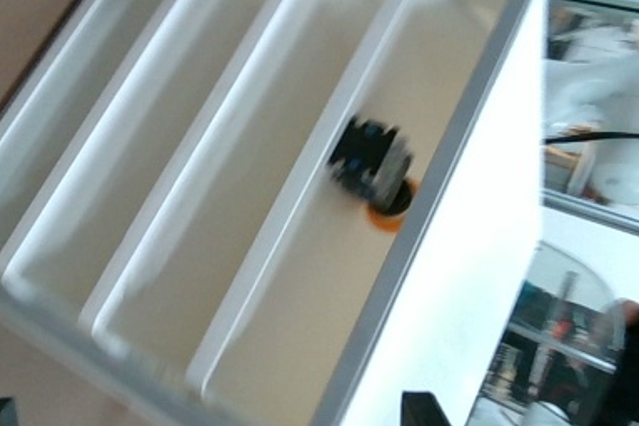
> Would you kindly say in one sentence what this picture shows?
It shows a pale organizer with long divided compartments, one of which holds a small black, grey and orange object.
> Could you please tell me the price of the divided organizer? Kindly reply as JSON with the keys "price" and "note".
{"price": null, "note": "I'm sorry, but the price can't be told from the photo."}
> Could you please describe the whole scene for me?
The view looks down at a tilted, pale drawer or organizer divided into long compartments, with a small black, grey and orange object resting in one of them. To the right there is a bright white surface, with a cluttered area beyond it. The image is slightly blurry, and dark gripper tips show at the bottom edge.
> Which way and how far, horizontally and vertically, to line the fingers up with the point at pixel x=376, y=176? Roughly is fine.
3 inches right / 2 inches up
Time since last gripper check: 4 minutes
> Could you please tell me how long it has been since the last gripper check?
4 minutes
